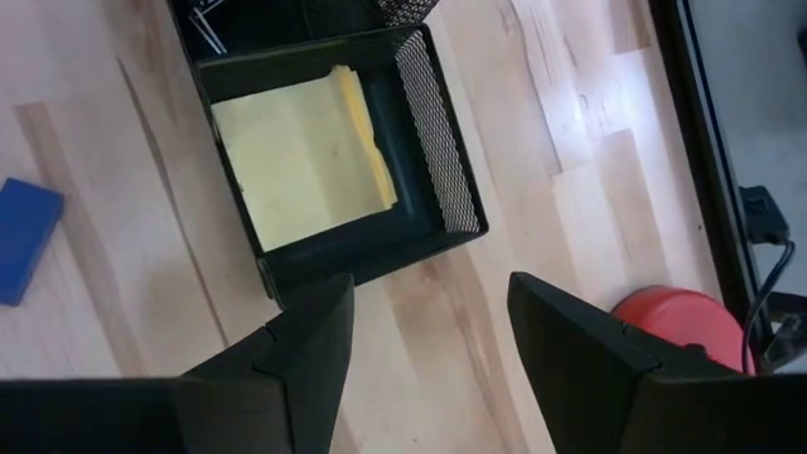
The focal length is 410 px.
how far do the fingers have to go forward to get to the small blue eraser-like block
approx. 65 mm
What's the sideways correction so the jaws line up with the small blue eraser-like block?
left 164 mm
